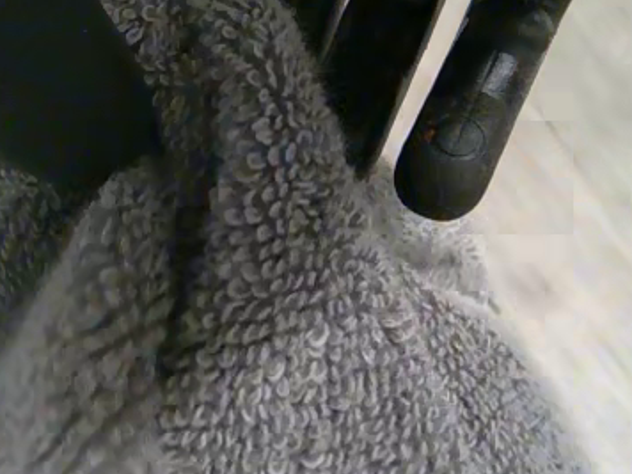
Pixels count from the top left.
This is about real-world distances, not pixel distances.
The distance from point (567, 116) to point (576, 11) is 0.087 metres.
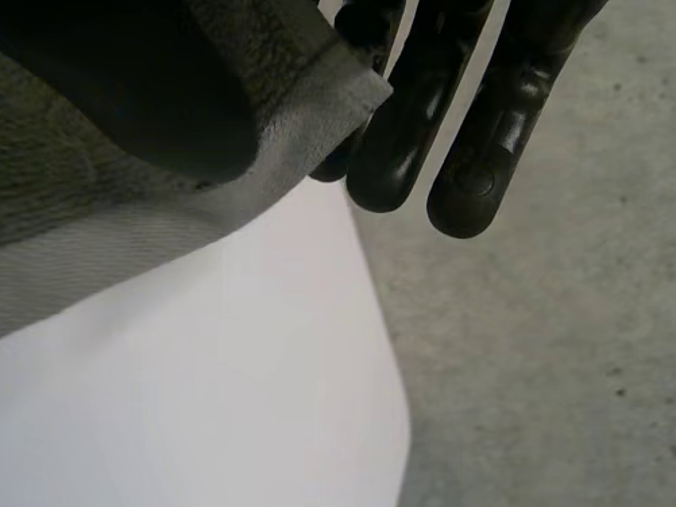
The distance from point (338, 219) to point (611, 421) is 0.340 metres.
